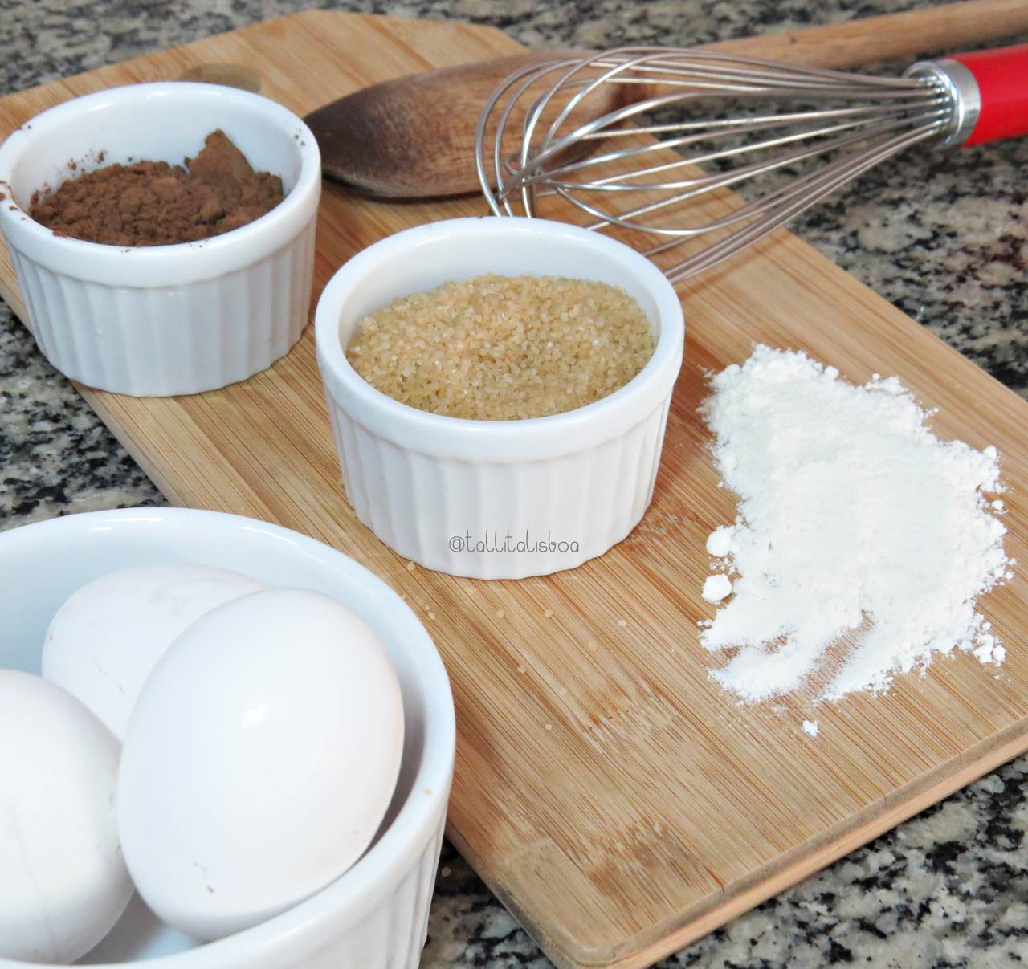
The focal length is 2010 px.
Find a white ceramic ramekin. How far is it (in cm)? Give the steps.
Pixel: (487, 459)
Endpoints: (438, 222), (546, 573)
Size in the image = √((546 − 438)² + (573 − 222)²) = 367 px
True size ≈ 7.5 cm
Depth = focal length × true size ÷ size in the image = 2010 × 7.5 ÷ 367 = 41.1 cm
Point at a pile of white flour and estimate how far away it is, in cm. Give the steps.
Pixel: (843, 531)
Endpoints: (788, 352), (887, 686)
Size in the image = √((887 − 788)² + (686 − 352)²) = 348 px
True size ≈ 7.2 cm
Depth = focal length × true size ÷ size in the image = 2010 × 7.2 ÷ 348 = 41.6 cm
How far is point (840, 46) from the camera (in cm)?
54.0
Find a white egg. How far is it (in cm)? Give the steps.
Pixel: (259, 762)
Endpoints: (179, 928), (336, 601)
Size in the image = √((336 − 179)² + (928 − 601)²) = 363 px
True size ≈ 5.5 cm
Depth = focal length × true size ÷ size in the image = 2010 × 5.5 ÷ 363 = 30.5 cm
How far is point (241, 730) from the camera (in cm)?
30.5
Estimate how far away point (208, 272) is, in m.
0.43
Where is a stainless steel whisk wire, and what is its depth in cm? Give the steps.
Pixel: (693, 84)
Endpoints: (479, 154), (952, 121)
Size in the image = √((952 − 479)² + (154 − 121)²) = 474 px
True size ≈ 11.8 cm
Depth = focal length × true size ÷ size in the image = 2010 × 11.8 ÷ 474 = 50.0 cm
